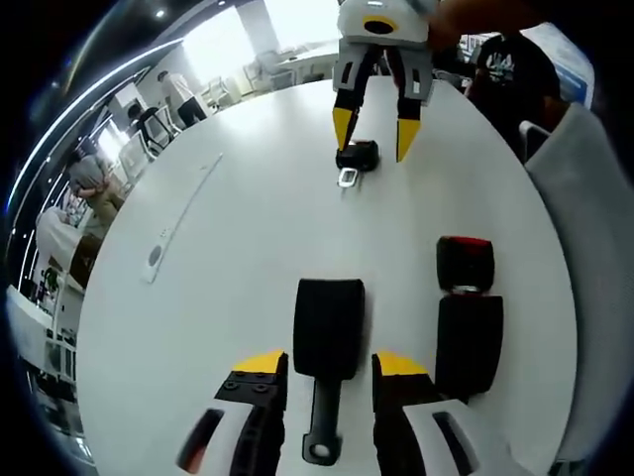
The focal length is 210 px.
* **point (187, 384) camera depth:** 15.7 centimeters
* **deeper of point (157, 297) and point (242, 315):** point (157, 297)
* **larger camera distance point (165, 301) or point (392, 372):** point (165, 301)
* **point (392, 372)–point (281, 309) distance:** 12.3 centimeters
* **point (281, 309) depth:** 18.0 centimeters
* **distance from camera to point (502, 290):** 14.2 centimeters
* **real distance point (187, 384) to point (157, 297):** 13.6 centimeters
